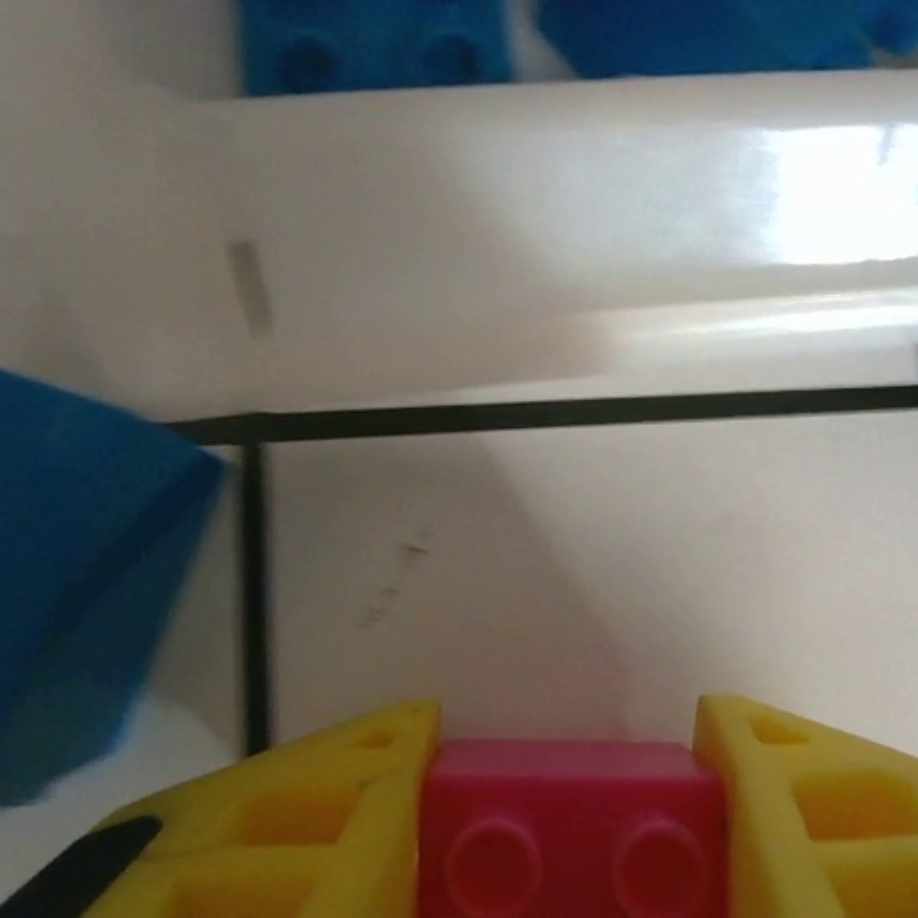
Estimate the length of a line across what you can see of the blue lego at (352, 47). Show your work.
Actual span ≈ 3.1 cm
Edges: (241, 47), (507, 47)
Apparent span = 507 − 241 = 266 px
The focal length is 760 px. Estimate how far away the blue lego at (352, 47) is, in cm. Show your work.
Depth = focal length × actual span / apparent span = 760 × 3.1 / 266 = 8.9 cm
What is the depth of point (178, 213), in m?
0.062
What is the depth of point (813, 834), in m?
0.070
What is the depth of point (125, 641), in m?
0.085
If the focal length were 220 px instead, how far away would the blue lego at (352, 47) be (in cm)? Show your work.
Depth = focal length × actual span / apparent span = 220 × 3.1 / 266 = 2.6 cm
